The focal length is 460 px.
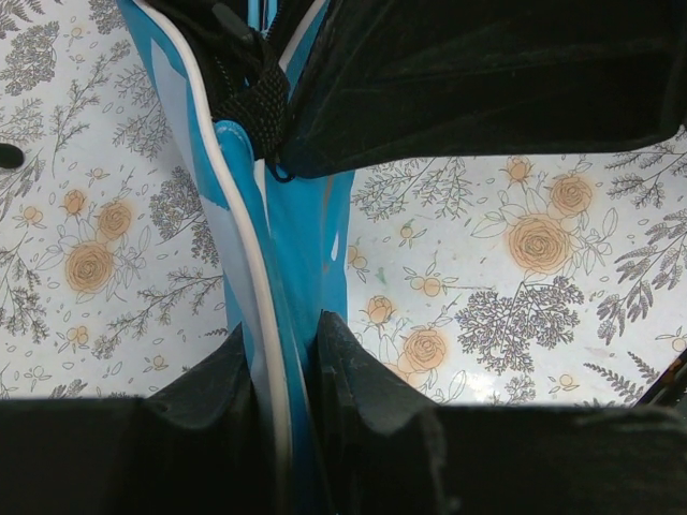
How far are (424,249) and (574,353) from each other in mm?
116

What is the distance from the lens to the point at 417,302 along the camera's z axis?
12.61 inches

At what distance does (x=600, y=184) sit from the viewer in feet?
1.087

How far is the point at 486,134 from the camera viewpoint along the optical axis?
98 millimetres

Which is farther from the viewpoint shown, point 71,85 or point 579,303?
point 71,85

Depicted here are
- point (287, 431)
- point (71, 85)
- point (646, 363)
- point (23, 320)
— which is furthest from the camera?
point (71, 85)

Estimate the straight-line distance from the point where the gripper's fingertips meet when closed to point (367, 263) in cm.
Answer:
18.2

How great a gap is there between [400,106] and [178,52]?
0.051 meters

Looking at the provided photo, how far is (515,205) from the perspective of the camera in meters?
0.331

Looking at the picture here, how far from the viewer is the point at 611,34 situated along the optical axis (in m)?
0.077

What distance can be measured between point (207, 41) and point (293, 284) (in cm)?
6.0

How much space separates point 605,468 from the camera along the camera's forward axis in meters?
0.033

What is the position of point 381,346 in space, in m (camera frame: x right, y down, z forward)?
(0.025, 0.060, 0.315)

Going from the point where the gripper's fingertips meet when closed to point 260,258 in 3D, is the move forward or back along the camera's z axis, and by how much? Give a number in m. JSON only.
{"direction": "back", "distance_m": 0.060}

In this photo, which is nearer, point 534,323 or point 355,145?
point 355,145

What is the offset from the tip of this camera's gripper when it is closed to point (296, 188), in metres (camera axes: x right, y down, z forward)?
(0.003, -0.038, -0.031)

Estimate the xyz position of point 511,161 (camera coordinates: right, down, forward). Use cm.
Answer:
(11.8, -6.8, 33.7)

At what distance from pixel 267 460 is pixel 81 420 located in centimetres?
5.9

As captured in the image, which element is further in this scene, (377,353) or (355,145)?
(377,353)

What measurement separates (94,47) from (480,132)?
0.397 m

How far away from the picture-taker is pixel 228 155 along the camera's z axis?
93mm

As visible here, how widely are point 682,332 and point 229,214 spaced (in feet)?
1.074

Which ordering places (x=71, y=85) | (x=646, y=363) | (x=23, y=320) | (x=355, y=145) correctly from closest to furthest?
(x=355, y=145), (x=646, y=363), (x=23, y=320), (x=71, y=85)

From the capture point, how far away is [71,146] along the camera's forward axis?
1.171 feet

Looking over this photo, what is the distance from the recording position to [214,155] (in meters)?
0.090

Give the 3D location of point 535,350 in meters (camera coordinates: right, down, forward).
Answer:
(0.124, 0.061, 0.310)

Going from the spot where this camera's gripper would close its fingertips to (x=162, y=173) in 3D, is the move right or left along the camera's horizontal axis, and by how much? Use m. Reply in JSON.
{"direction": "left", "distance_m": 0.126}
